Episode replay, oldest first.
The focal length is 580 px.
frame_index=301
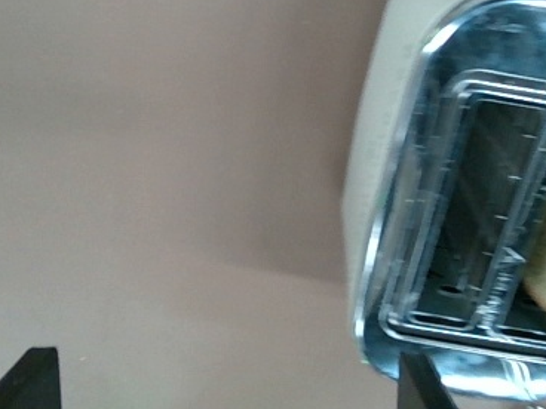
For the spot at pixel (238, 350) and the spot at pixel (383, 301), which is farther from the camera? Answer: spot at pixel (238, 350)
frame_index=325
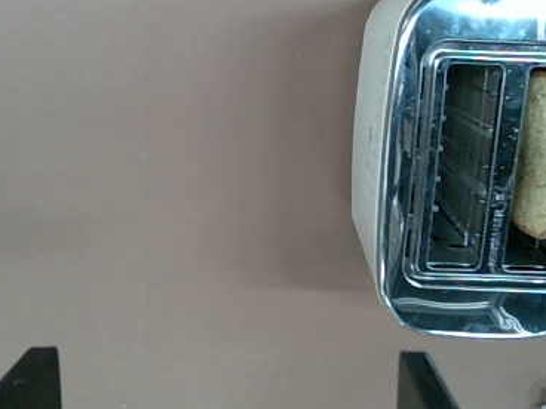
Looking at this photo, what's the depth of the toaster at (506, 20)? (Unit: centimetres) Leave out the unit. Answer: 34.1
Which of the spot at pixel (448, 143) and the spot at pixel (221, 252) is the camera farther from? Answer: spot at pixel (221, 252)
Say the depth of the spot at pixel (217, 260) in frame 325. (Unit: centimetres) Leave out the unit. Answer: 59.2
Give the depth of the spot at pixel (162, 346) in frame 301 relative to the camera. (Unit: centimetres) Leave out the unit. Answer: 60.8
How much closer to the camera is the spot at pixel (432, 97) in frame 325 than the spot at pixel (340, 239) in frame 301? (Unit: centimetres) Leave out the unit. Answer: 17.4
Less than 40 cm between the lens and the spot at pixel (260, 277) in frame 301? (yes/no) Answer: no
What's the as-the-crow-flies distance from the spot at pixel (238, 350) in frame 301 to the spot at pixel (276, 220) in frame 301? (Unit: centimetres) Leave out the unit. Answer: 16.0
